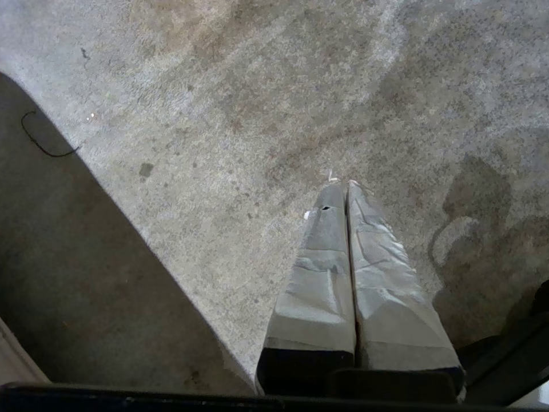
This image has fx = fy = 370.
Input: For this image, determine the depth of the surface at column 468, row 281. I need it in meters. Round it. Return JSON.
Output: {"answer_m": 0.53}
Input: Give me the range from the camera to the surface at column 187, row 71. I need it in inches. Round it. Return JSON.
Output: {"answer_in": 22}
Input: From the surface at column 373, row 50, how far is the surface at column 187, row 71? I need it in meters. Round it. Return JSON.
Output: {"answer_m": 0.27}
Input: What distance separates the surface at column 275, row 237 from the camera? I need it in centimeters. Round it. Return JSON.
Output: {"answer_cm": 56}
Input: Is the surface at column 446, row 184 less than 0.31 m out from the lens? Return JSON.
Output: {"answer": false}
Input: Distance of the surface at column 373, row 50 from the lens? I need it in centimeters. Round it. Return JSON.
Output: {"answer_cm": 52}
